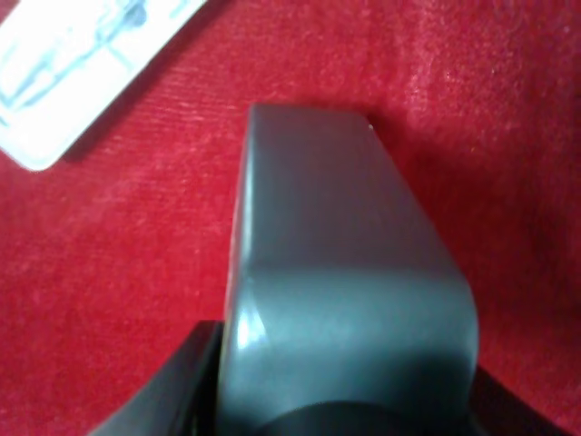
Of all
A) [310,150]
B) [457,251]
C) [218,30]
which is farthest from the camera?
[457,251]

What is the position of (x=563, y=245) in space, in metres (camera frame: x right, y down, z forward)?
(0.104, 0.010, 0.214)

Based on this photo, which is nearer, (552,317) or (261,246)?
(261,246)

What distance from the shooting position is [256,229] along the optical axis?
3.45 inches

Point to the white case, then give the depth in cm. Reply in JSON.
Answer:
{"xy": [83, 64], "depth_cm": 16.7}

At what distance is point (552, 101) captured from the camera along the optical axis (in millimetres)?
187

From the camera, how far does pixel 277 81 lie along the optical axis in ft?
0.593

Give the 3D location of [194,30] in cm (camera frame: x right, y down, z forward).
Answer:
(-3.0, -5.8, 17.2)

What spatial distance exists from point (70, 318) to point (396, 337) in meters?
0.179

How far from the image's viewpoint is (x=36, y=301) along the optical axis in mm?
217

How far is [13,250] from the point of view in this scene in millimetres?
207

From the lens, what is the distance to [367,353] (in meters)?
0.076

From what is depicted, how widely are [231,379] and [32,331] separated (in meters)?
0.177

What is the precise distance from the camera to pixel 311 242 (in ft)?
0.280

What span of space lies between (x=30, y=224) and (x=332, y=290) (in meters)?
0.160

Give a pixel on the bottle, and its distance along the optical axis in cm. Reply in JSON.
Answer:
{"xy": [345, 273], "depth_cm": 7.9}

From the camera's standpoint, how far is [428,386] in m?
0.078

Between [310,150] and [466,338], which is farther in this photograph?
[310,150]
